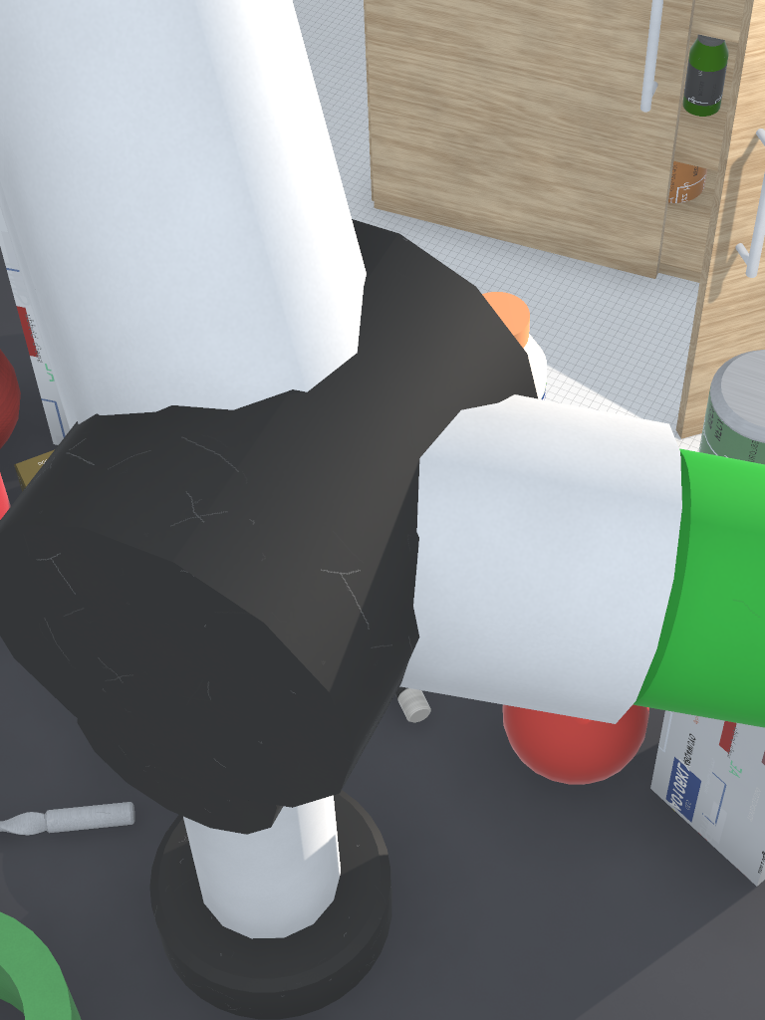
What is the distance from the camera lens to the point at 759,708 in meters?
0.320

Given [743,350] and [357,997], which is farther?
[743,350]

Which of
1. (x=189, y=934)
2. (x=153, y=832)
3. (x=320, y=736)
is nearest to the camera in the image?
(x=320, y=736)

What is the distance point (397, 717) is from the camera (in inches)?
31.41

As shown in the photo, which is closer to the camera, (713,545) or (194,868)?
(713,545)

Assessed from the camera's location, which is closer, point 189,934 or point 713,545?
point 713,545

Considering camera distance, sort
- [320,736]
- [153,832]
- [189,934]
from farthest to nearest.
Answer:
[153,832] > [189,934] > [320,736]

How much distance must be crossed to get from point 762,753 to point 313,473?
431mm

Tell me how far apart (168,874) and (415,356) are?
0.454 meters

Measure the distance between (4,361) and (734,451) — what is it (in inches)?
14.46

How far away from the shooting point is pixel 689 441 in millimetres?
1924

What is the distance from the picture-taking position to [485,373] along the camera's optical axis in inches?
12.43

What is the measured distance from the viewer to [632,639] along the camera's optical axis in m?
0.305

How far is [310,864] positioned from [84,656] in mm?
368

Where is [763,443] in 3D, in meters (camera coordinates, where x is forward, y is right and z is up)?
(0.725, 0.158, 0.027)

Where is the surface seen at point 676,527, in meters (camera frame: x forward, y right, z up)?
(0.305, 0.051, -0.003)

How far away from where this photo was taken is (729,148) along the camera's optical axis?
5.255 feet

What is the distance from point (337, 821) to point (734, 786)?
0.163 m

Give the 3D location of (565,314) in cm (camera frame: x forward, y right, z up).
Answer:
(205.0, 21.4, 22.9)

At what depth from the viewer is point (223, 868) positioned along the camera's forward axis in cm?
65.3

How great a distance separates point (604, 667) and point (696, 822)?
467mm

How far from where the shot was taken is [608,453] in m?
0.310

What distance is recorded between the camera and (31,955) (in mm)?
680
